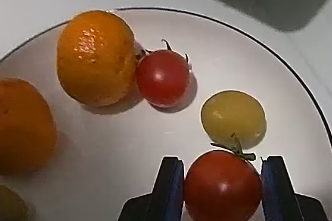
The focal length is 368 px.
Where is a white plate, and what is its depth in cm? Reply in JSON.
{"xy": [303, 97], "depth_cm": 15.3}
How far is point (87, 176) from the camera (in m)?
0.155
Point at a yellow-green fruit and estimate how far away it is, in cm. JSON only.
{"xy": [232, 116], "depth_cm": 15.1}
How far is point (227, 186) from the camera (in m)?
0.112
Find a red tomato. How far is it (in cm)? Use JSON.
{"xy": [223, 189], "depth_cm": 11.2}
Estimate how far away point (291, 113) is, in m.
0.155
